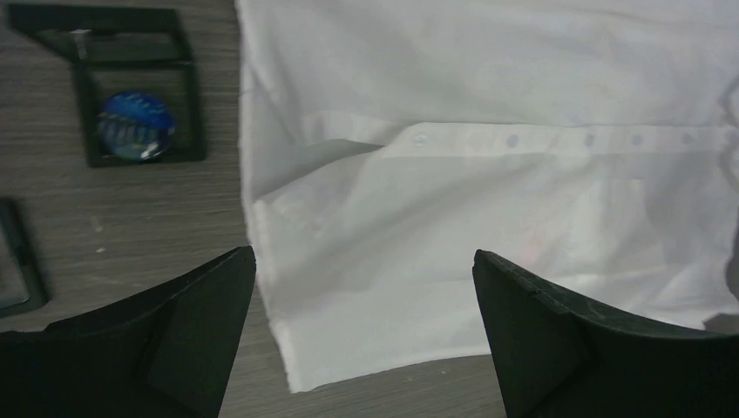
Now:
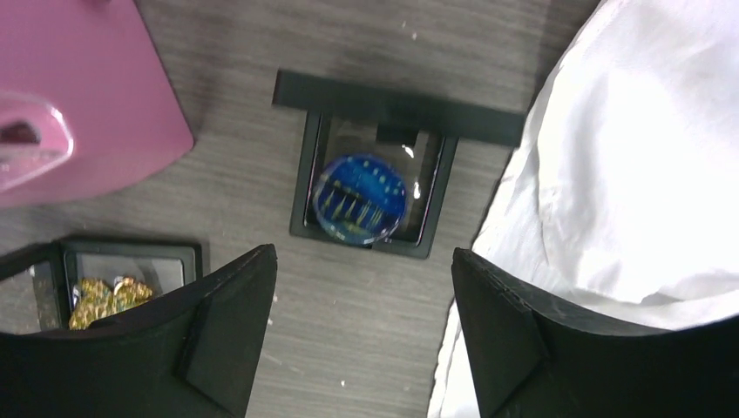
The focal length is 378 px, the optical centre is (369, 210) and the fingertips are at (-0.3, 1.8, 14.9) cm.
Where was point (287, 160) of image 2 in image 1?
[71, 115]
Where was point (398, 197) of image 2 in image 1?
[164, 114]
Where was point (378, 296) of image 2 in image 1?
[184, 203]
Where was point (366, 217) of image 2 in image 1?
[145, 135]
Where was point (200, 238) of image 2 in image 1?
[12, 195]
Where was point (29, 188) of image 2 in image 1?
out of view
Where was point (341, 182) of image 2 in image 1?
[117, 114]
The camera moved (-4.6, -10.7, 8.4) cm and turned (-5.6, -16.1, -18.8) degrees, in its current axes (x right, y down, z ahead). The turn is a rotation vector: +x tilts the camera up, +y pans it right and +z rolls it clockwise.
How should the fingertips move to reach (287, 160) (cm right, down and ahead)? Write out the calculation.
In image 1: (71, 115)
Lens distortion: small
Without the rotation = (71, 115) rotated by (5.6, 16.1, 18.8) degrees = (251, 26)
Disparity in y = 26 - 160 = -134 px
Pixels from centre = 26 - 210 = -184 px
Depth = (focal length * move down - pixels from centre * move ahead) / disparity = (378 * (-10.7) - (-184) * 8.4) / (-134) = (-4044.6 - (-1545.6)) / (-134) = -2499 / (-134) = 18.6 cm
Right of the camera = (x - centre x) * depth / focal length = (287 - 369) * 18.6 / 378 = -4.0 cm
Down from the camera = (y - centre y) * depth / focal length = (160 - 210) * 18.6 / 378 = -2.5 cm
From the fingertips = (right, down, depth) - fingertips = (-4.0, -2.5, 18.6) - (-0.3, 1.8, 14.9) = (-3.7, -4.3, 3.7) cm
Between the fingers? no
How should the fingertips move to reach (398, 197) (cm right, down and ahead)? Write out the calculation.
In image 1: (164, 114)
Lens distortion: small
Without the rotation = (164, 114) rotated by (5.6, 16.1, 18.8) degrees = (323, 43)
Disparity in y = 43 - 197 = -154 px
Pixels from centre = 43 - 210 = -167 px
Depth = (focal length * move down - pixels from centre * move ahead) / disparity = (378 * (-10.7) - (-167) * 8.4) / (-154) = (-4044.6 - (-1402.8)) / (-154) = -2641.8 / (-154) = 17.2 cm
Right of the camera = (x - centre x) * depth / focal length = (398 - 369) * 17.2 / 378 = 1.3 cm
Down from the camera = (y - centre y) * depth / focal length = (197 - 210) * 17.2 / 378 = -0.6 cm
From the fingertips = (right, down, depth) - fingertips = (1.3, -0.6, 17.2) - (-0.3, 1.8, 14.9) = (1.6, -2.4, 2.3) cm
Between the fingers? no
